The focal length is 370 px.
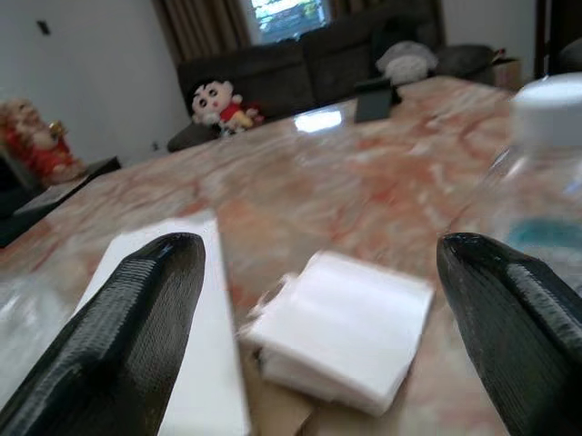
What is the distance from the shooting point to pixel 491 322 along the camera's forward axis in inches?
2.96

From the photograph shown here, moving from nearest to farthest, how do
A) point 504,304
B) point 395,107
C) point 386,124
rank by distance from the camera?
point 504,304 < point 386,124 < point 395,107

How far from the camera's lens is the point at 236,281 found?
1.083ft

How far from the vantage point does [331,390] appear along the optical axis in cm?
19.2

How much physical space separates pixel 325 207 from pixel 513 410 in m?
0.340

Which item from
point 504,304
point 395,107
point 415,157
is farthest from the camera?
point 395,107

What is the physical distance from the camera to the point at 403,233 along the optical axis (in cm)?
32.2

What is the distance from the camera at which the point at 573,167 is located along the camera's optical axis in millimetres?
138

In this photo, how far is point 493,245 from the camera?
8.4 cm

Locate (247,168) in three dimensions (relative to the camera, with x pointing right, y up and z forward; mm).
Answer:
(-75, 86, 616)

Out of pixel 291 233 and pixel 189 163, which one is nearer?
pixel 291 233

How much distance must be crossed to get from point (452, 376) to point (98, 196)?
0.738m

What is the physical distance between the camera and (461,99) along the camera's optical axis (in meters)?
0.619

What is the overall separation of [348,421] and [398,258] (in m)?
0.140

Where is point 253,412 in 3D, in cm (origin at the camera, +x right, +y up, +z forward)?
(-2.1, -10.5, 20.0)

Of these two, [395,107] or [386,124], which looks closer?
[386,124]

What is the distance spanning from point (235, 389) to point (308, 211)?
24.3 cm

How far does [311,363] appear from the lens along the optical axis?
0.196m

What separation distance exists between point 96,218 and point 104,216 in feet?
0.045

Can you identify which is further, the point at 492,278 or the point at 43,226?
the point at 43,226

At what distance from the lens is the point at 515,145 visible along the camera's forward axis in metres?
0.148

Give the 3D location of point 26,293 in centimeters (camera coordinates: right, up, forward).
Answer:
(-17.9, -5.0, 24.6)

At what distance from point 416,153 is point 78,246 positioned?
0.487 metres
